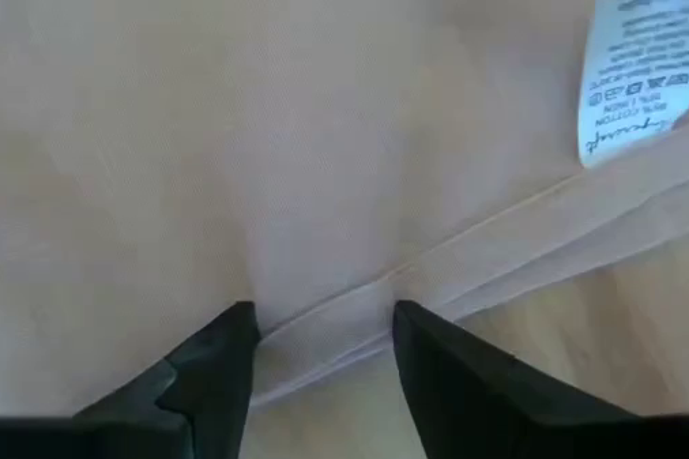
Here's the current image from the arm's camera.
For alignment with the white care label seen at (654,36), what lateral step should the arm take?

7.3 centimetres to the right to line up with the white care label seen at (654,36).

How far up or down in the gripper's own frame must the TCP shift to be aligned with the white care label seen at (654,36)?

For the arm to point straight at the white care label seen at (654,36), its up/down shift in the gripper's own frame is 6.5 centimetres up.

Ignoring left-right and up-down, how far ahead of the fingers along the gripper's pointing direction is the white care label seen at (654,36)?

The white care label seen at (654,36): 1.5 centimetres.

